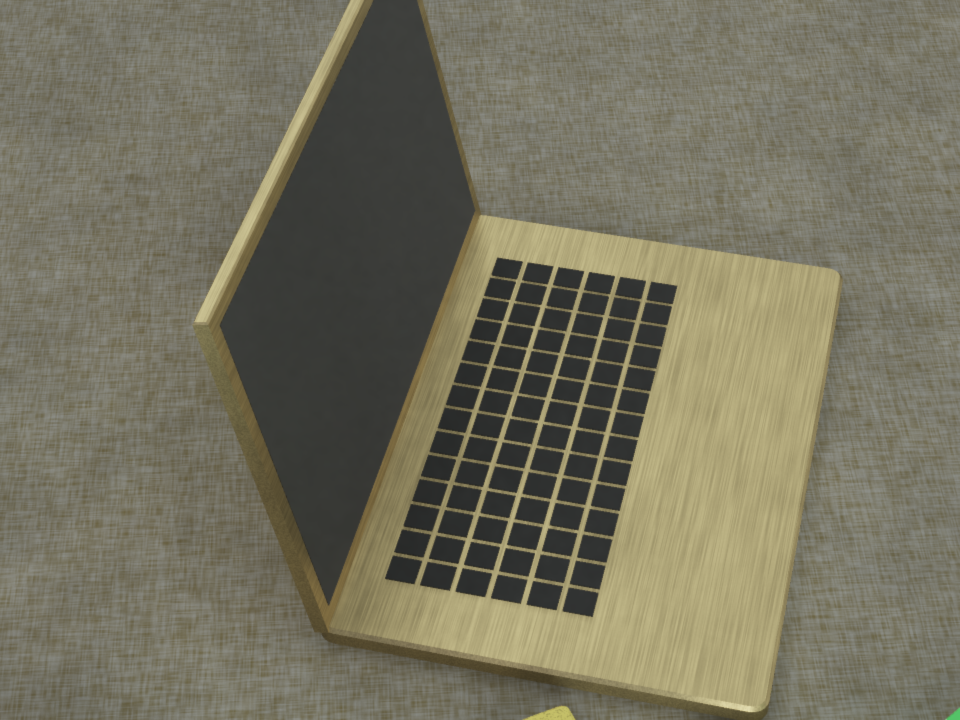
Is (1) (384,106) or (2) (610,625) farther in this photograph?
(1) (384,106)

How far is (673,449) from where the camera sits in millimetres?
1222

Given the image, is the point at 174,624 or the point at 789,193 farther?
the point at 789,193

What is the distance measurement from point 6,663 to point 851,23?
759 millimetres

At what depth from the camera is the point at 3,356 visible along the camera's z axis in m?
1.29

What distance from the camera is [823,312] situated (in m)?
1.30

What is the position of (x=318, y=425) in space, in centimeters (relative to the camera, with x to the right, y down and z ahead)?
(-8.2, 3.3, 111.7)

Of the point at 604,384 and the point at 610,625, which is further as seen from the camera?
the point at 604,384

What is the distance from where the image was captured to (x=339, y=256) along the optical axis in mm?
1145

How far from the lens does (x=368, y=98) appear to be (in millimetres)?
1186

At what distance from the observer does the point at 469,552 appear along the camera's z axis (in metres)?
1.17

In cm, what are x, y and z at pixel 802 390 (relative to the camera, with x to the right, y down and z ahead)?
(18.4, 1.7, 125.6)

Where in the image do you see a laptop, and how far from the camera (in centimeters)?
(511, 406), 124.6 centimeters

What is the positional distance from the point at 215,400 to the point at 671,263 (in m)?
0.29

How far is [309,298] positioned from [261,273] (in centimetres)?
6.0

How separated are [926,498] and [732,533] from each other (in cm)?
11.8

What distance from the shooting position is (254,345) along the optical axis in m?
1.04

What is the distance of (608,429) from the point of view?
1233mm
